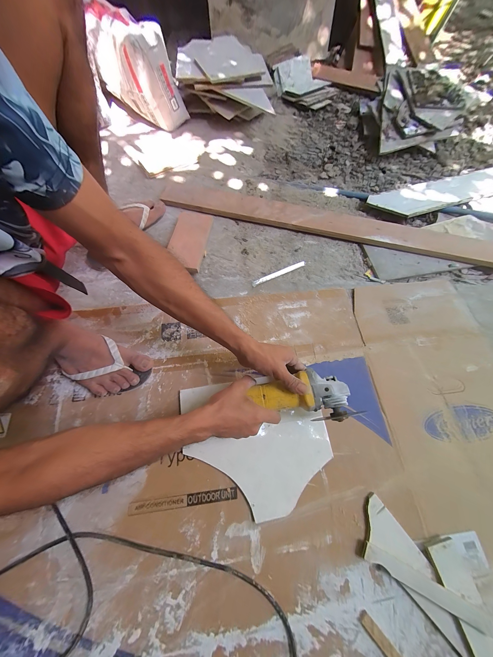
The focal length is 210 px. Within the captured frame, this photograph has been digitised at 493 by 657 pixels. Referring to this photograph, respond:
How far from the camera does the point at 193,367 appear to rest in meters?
0.486

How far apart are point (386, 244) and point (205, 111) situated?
0.900 meters

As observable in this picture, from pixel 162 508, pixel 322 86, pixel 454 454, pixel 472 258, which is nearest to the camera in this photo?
pixel 162 508

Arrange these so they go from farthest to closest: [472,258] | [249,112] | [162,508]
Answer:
[249,112] → [472,258] → [162,508]

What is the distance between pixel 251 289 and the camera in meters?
0.589

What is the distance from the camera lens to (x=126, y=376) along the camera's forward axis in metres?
0.445

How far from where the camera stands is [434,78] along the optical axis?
818mm

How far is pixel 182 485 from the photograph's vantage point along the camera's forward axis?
15.81 inches

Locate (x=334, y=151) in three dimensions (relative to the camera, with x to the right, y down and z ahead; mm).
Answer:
(366, -735, 862)

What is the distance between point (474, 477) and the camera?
426 mm

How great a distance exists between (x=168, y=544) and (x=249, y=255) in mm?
677

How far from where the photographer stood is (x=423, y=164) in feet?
2.822

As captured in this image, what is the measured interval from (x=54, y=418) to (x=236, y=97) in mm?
1158

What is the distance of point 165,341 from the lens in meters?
0.506

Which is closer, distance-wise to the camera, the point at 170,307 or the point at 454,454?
the point at 170,307

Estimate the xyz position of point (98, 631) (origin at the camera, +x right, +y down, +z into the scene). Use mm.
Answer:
(-231, 475, 325)

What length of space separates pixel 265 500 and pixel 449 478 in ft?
1.247

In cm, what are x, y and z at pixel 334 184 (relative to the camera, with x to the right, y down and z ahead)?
(32.9, -54.1, 77.9)

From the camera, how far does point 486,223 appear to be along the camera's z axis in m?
0.724

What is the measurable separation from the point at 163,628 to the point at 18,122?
0.665 meters

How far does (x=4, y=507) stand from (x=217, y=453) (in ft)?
0.945

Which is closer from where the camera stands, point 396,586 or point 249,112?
point 396,586

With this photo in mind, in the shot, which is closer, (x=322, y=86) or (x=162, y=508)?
(x=162, y=508)
